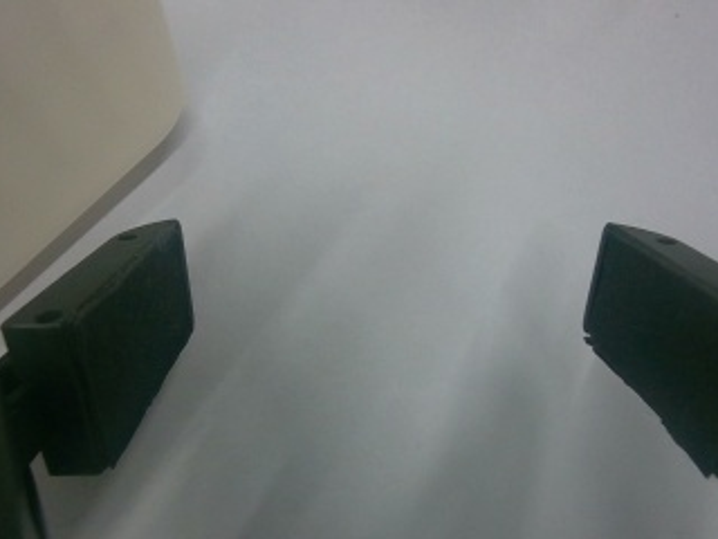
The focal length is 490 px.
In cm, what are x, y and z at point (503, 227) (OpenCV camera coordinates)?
(4.0, -1.1, 13.4)

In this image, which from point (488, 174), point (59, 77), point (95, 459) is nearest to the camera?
point (95, 459)

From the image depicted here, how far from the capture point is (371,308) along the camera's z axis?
122 millimetres

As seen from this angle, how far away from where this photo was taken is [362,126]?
0.15 metres

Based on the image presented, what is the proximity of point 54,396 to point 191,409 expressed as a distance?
0.05 m

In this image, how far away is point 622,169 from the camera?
14.5 centimetres

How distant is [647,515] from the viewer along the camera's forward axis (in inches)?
3.95

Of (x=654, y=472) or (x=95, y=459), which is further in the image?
(x=654, y=472)

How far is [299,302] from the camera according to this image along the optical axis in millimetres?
122

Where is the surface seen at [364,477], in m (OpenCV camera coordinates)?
(0.001, 0.044, 0.103)

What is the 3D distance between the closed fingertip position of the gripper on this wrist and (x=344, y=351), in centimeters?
2.7

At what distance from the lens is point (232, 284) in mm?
124

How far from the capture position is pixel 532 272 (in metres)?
0.13

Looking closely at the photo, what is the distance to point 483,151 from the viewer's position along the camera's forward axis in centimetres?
14.7

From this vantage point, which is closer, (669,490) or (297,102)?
(669,490)

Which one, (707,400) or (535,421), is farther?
(535,421)

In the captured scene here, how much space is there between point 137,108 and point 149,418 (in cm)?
7.4

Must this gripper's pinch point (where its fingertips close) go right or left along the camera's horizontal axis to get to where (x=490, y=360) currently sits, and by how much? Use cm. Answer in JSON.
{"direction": "right", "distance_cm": 2.6}

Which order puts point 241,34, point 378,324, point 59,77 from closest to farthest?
point 59,77
point 378,324
point 241,34

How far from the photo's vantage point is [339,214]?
0.14m

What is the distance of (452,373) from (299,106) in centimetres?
9.5

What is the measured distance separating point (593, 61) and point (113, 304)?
0.17 m

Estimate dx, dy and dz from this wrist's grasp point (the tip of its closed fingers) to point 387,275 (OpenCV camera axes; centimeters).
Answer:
(0.2, 0.6, 1.8)

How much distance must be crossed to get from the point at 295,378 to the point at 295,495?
0.03 meters

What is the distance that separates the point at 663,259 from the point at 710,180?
0.296ft

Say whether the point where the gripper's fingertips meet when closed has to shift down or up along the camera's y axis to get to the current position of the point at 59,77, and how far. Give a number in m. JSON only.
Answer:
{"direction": "up", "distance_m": 0.034}

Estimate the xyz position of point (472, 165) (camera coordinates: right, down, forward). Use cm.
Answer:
(3.4, -3.1, 14.5)
